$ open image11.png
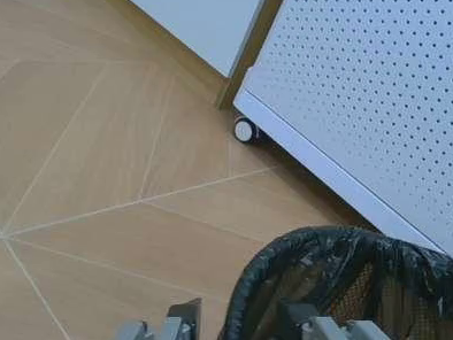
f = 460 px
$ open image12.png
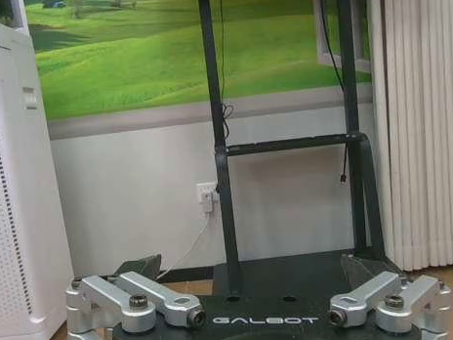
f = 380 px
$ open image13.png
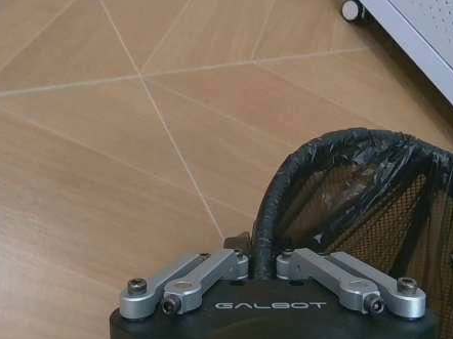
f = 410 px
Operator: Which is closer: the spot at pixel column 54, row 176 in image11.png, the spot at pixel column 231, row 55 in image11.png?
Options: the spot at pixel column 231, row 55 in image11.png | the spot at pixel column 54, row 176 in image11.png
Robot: the spot at pixel column 54, row 176 in image11.png
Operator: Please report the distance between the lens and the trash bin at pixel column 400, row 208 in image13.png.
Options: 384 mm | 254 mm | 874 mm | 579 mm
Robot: 254 mm
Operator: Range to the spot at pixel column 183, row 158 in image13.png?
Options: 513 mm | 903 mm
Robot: 513 mm
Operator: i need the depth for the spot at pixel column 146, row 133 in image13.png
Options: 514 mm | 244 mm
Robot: 514 mm
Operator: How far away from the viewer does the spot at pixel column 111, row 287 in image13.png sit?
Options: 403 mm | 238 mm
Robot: 403 mm
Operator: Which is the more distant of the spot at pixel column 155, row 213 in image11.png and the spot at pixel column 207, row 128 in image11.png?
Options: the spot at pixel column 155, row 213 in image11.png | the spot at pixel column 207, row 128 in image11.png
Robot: the spot at pixel column 207, row 128 in image11.png
